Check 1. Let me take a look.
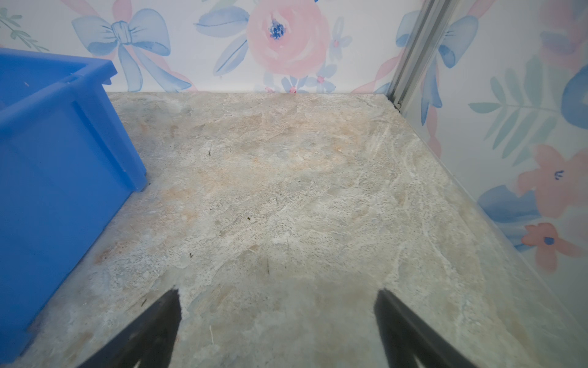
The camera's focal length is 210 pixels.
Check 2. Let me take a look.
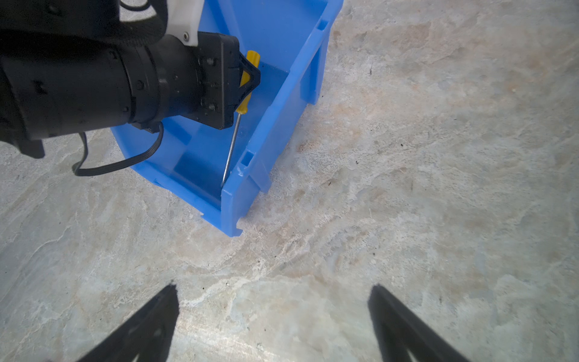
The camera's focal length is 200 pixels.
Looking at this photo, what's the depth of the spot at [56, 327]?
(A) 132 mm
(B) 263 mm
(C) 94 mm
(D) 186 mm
B
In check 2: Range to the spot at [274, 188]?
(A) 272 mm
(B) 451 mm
A
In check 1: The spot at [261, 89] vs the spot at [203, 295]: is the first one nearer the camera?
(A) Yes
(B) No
B
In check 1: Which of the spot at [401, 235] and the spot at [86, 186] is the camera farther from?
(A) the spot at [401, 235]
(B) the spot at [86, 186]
A
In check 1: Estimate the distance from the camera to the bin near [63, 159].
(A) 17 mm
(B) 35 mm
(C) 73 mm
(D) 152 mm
D
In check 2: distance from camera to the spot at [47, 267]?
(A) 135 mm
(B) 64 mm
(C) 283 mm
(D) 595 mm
C
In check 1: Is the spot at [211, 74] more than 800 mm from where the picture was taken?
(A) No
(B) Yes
A
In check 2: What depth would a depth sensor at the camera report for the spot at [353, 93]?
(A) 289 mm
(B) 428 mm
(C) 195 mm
A
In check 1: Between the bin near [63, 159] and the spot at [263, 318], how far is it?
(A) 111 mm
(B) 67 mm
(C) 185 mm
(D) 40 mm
C
